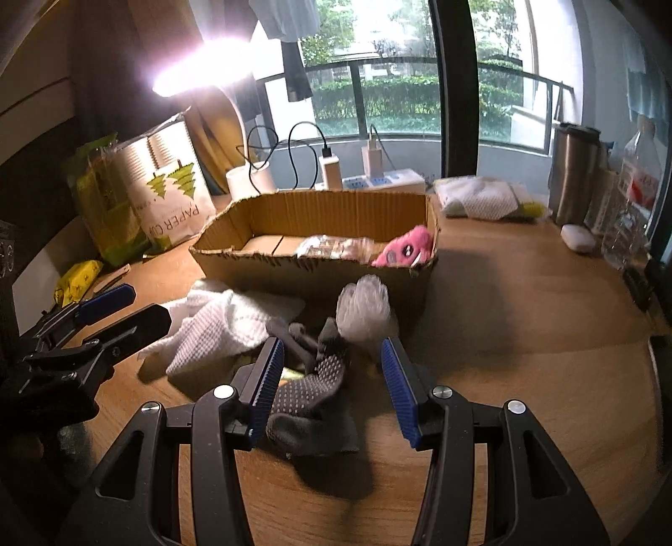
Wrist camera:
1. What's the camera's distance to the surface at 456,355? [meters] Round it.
Estimated at 0.19 m.
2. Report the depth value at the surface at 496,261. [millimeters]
Looks like 267 mm.
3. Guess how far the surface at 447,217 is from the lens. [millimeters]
Roughly 354 mm from the viewpoint.
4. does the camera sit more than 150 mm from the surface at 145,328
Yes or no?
No.
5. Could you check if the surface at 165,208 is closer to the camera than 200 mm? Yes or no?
No.
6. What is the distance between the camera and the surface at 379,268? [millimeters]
Roughly 197 mm from the viewpoint.
